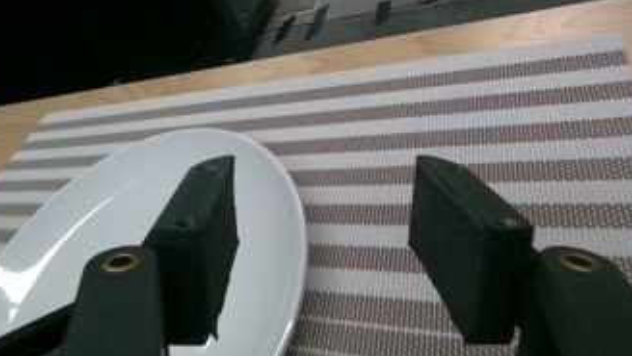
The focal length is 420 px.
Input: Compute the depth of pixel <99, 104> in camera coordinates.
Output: 36.2 centimeters.
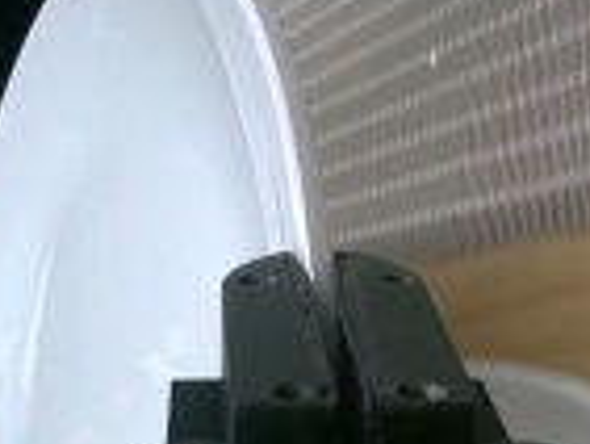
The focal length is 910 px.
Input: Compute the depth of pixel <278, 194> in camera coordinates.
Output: 12.0 centimeters.
